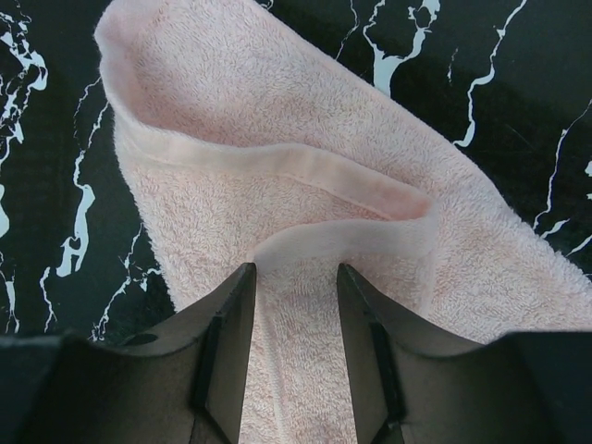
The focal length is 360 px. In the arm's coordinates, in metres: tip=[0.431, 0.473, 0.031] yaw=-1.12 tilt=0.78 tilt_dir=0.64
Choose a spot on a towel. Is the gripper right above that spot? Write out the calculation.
Towel: at (262, 156)
Going straight down, the gripper lands at: (297, 270)
Offset right in the image ≈ -0.013 m
Offset up in the image ≈ 0.047 m
Image right, in the arm's axes = (cos(yaw), sin(yaw)) = (cos(-1.12), sin(-1.12)) = (0.436, -0.900)
Image up, in the arm's axes = (-sin(yaw), cos(yaw)) = (0.900, 0.436)
Move = offset right × image right + offset up × image up = -0.013 × (0.436, -0.900) + 0.047 × (0.900, 0.436) = (0.037, 0.032) m
Target = tip + move = (0.431, 0.473) + (0.037, 0.032) = (0.468, 0.505) m
Length of the move = √(0.037² + 0.032²) = 0.049 m
Lined up (within 0.02 m)? 0.049 ≥ 0.02, so no
